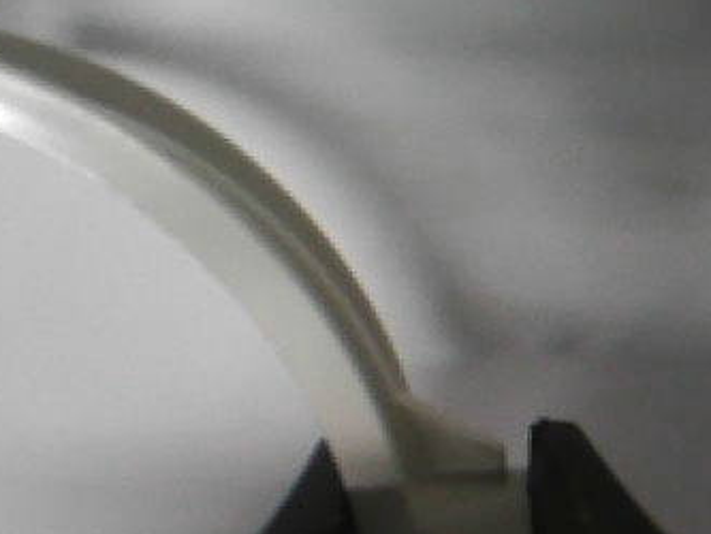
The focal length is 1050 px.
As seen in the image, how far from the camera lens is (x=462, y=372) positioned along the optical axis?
0.145 meters

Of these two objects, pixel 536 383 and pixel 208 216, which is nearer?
pixel 208 216

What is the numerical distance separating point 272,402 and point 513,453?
0.170 feet

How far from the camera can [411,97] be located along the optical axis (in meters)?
0.139

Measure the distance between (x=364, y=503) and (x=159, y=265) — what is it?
0.061 m

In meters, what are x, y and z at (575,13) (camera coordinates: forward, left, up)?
(0.133, -0.028, 0.033)

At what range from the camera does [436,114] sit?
138 mm

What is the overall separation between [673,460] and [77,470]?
85 mm

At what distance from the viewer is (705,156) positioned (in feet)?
0.441

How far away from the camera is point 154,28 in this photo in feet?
0.464

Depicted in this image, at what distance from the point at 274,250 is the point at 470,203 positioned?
4.8 cm

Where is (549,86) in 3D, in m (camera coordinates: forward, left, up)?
(0.136, -0.025, 0.024)

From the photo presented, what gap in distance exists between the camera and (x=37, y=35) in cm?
14.4

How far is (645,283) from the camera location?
0.139 meters

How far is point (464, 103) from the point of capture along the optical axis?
0.138 m

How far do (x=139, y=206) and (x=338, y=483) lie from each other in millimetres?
32

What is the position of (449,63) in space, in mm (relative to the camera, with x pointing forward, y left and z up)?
(137, -12, 27)

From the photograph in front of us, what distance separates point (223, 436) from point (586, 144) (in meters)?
0.065

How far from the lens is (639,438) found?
0.470 ft

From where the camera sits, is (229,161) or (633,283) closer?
(229,161)

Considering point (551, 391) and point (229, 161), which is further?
point (551, 391)
